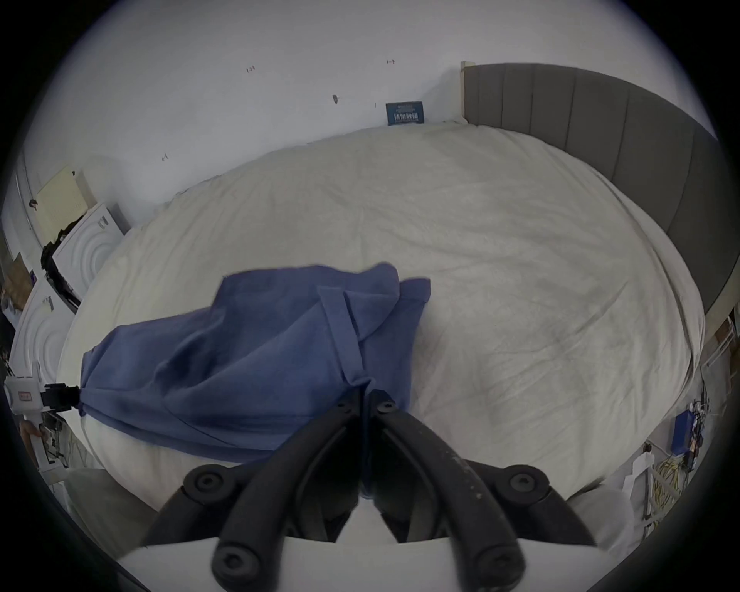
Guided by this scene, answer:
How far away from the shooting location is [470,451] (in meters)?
0.11

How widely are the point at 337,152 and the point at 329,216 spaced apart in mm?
371

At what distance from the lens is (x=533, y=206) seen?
0.795 ft

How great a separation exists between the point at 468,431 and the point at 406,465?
88 millimetres

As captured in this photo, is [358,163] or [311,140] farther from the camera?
[311,140]

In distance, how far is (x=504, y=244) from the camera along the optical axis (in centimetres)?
20.8

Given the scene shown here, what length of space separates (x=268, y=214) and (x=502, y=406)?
15.48 inches

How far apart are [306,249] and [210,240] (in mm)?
226

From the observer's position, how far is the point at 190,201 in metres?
0.57

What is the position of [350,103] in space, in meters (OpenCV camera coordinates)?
(-0.087, -0.876, 0.735)

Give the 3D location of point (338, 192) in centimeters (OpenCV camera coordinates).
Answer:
(-5.2, -16.9, 32.6)

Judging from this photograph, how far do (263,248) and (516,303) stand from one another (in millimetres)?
297

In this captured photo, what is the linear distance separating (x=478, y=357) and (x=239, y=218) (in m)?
0.42

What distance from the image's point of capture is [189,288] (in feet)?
0.80

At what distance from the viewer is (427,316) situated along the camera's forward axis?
6.80 inches

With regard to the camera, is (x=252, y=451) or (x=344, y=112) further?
(x=344, y=112)

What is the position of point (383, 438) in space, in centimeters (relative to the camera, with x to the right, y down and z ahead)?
(0.5, 5.3, 7.1)

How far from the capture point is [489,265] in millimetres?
193

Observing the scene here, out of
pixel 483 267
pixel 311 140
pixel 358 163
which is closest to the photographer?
pixel 483 267

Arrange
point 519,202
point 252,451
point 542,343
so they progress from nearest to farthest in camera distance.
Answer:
point 252,451
point 542,343
point 519,202

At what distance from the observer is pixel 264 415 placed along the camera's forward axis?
0.12 m

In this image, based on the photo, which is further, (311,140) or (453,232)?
(311,140)

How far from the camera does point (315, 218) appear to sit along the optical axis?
0.938 ft
